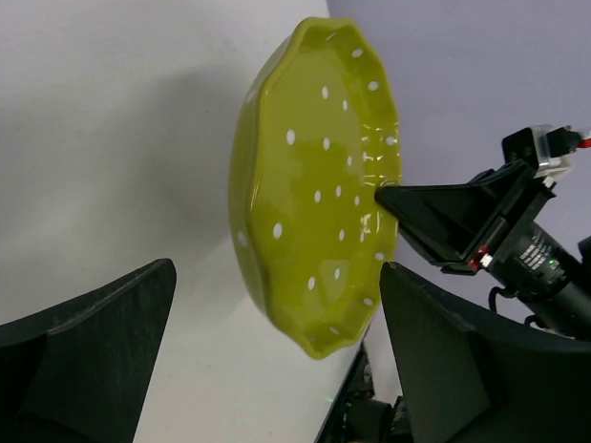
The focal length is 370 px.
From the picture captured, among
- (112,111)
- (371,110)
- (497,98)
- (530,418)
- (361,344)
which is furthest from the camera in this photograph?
(361,344)

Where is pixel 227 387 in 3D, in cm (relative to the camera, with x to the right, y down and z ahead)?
(-6.2, 15.0, 33.5)

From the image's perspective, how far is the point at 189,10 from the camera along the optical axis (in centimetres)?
29.8

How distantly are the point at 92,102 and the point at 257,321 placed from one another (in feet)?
0.80

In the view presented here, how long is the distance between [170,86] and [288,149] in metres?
0.14

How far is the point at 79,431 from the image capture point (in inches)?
3.26

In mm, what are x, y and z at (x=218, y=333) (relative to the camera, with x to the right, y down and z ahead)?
(-68, 98, 324)

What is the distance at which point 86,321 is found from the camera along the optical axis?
0.09 metres

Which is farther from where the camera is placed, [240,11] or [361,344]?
[361,344]

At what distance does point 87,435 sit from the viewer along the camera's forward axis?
0.09 metres

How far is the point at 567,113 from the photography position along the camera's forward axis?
0.51 meters

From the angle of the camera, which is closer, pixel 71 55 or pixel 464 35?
pixel 71 55

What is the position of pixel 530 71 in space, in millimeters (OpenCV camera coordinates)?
(319, -204, 507)

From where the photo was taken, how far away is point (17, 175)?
0.19 metres

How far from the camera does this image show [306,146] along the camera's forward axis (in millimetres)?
214

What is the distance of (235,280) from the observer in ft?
1.13

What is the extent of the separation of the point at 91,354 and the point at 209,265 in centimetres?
23.0

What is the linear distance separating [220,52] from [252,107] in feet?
0.70

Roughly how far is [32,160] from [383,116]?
228 mm

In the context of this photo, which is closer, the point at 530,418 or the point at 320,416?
the point at 530,418

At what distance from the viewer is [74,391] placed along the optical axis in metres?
0.08

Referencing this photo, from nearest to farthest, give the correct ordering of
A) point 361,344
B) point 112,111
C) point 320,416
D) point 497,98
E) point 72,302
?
point 72,302
point 112,111
point 320,416
point 497,98
point 361,344

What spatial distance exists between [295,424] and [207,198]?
299 mm
